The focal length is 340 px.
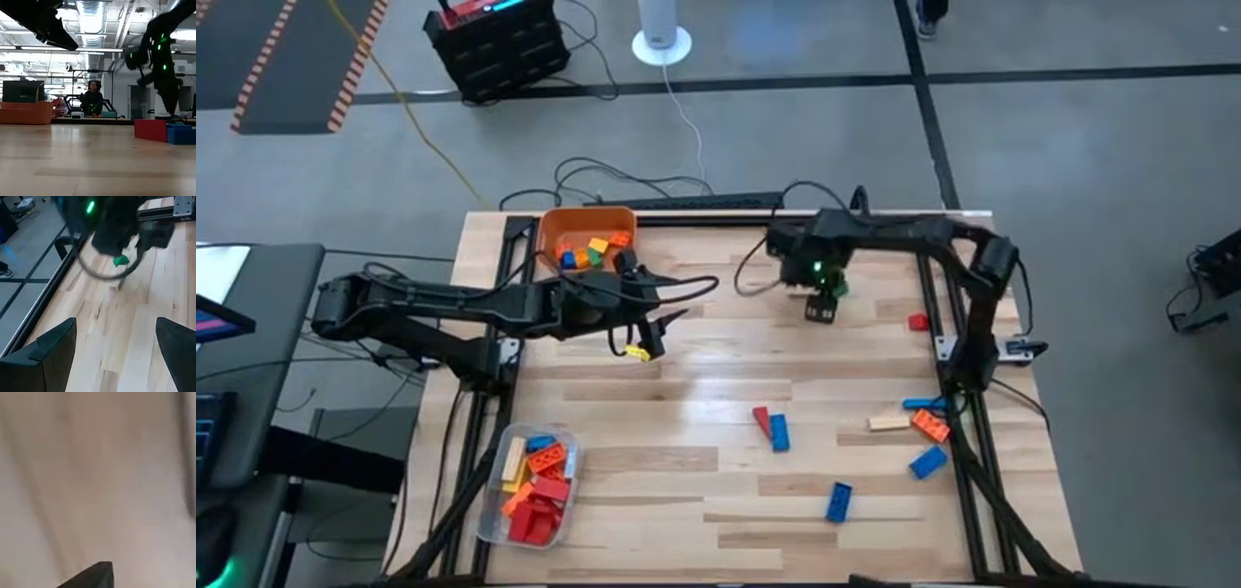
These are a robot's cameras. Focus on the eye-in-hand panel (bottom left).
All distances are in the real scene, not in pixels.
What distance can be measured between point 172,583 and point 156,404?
8.4 cm

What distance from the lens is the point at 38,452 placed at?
0.13 m

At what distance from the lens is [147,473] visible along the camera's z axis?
0.14 meters

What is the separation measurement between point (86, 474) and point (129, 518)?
2.6cm

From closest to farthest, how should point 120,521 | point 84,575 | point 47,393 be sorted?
point 84,575 < point 47,393 < point 120,521

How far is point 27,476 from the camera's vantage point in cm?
13.8

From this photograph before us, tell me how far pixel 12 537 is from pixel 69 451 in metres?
0.04

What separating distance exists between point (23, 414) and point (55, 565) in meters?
0.07

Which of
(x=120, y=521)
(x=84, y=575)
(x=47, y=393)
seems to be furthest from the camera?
(x=120, y=521)

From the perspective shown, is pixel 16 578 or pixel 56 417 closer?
pixel 56 417

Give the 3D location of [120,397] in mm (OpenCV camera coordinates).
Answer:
(8, -32, 125)

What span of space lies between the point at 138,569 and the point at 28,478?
0.06 metres

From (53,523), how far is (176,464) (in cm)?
5.6

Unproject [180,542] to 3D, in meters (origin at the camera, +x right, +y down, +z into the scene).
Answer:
(0.037, 0.024, 0.151)

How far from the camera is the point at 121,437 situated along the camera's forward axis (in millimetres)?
131

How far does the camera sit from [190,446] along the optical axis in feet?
0.43

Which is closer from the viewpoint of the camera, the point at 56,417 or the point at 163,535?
the point at 56,417

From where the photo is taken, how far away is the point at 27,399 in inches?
4.98

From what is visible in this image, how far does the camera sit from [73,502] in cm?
14.3

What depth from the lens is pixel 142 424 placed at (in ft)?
0.42

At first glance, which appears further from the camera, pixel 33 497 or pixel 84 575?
pixel 33 497

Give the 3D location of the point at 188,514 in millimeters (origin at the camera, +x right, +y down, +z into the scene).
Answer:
(39, 10, 144)

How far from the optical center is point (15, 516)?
0.479ft
